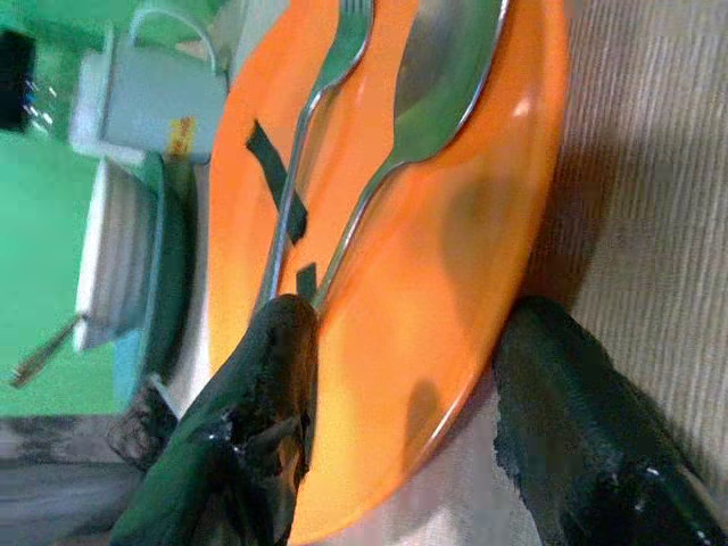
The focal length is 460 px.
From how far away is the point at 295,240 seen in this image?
195 mm

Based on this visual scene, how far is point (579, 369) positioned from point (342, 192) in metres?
0.113

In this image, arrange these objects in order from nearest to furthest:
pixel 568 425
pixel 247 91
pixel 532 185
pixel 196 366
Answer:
1. pixel 568 425
2. pixel 532 185
3. pixel 247 91
4. pixel 196 366

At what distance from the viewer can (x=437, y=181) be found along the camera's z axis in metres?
0.116

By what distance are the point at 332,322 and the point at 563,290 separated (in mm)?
82

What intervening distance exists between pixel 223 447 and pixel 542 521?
0.052 meters

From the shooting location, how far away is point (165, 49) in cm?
31.6

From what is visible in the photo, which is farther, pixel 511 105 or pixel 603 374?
pixel 511 105

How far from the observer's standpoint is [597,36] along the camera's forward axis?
3.48 inches

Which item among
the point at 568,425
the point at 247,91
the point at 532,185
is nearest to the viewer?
the point at 568,425

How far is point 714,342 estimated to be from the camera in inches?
2.65

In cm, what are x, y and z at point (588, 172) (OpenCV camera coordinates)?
(4.3, -1.8, 8.7)

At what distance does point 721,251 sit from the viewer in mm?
68

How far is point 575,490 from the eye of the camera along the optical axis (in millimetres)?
64

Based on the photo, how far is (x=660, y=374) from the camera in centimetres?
7.3

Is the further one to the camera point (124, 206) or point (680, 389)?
point (124, 206)

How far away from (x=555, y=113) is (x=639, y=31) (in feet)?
0.066

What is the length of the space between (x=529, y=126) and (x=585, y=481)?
6.4 centimetres

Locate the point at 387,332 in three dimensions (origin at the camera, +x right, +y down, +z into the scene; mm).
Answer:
(6, 18, 128)

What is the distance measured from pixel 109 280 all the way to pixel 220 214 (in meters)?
0.109

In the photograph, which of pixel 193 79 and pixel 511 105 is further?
pixel 193 79

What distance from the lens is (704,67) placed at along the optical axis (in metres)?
0.074

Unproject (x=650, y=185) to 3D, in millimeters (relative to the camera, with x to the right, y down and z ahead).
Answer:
(49, -14, 79)
